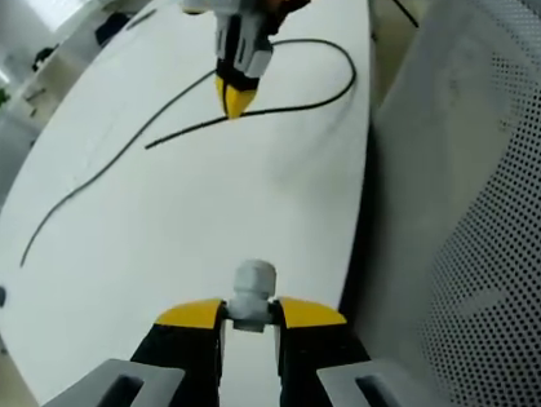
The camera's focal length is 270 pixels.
What's the camera's distance to the tabletop at 218,187 (inches)?
=> 14.3
For the spot at 293,61 and the spot at 283,328, which is farther from the camera?
=> spot at 293,61
How far off is the spot at 75,189 from whoever took this picture (inches)?
=> 19.4
Estimate the true distance between the spot at 112,166 and the tabletop at 218,187. Measure in inches.
=> 10.6
How far apart are the spot at 293,61 and the spot at 75,189 in real space, point to point (inches)?
=> 20.6
